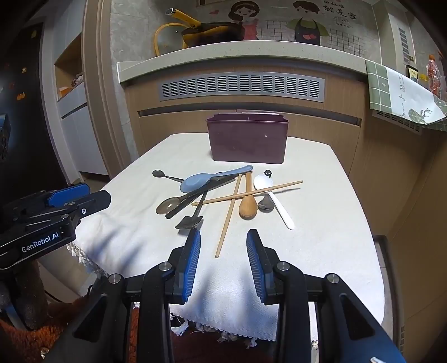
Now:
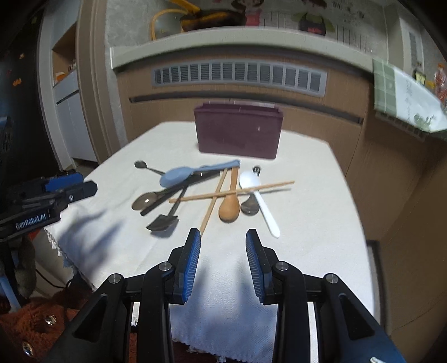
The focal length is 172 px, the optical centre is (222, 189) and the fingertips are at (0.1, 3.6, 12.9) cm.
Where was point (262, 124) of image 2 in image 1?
[269, 131]
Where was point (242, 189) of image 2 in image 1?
[257, 190]
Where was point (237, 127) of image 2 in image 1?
[247, 135]
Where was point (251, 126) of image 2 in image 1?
[259, 134]
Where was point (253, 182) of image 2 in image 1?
[266, 184]
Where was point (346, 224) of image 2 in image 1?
[352, 217]
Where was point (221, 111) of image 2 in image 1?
[231, 121]
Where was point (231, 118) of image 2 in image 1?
[241, 127]
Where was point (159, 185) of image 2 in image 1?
[179, 191]
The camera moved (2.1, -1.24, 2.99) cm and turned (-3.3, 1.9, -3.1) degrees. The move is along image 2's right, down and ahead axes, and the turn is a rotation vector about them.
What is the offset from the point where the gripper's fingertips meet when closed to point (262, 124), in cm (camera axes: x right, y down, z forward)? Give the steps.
Match in image 1: (269, 131)
Lens distortion: small
With the camera's turn undone = (269, 131) rotated by (3.3, -1.9, 3.1) degrees = (267, 123)
Parallax in x = 267 - 262 = 5 px, too small to triangulate
Estimated depth: about 31.9 cm
Right of the camera: about 8.0 cm
Down from the camera: about -12.9 cm
Offset = (right, down, depth) - fingertips = (8.0, -12.9, 31.9) - (0.1, 3.6, 12.9) = (7.9, -16.5, 19.0) cm
Would the fingertips close on that exact spot? no
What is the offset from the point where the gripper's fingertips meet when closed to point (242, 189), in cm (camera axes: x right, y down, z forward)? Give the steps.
Match in image 1: (257, 190)
Lens distortion: small
With the camera's turn undone = (257, 190) rotated by (3.3, -1.9, 3.1) degrees = (251, 182)
Parallax in x = 251 - 242 = 9 px, too small to triangulate
Estimated depth: about 27.3 cm
Right of the camera = (x - centre x) * depth / focal length = (242 - 222) * 27.3 / 172 = 3.2 cm
Down from the camera = (y - centre y) * depth / focal length = (189 - 189) * 27.3 / 172 = 0.0 cm
Offset = (right, down, depth) - fingertips = (3.2, 0.0, 27.3) - (0.1, 3.6, 12.9) = (3.1, -3.6, 14.4) cm
Would the fingertips close on that exact spot? no
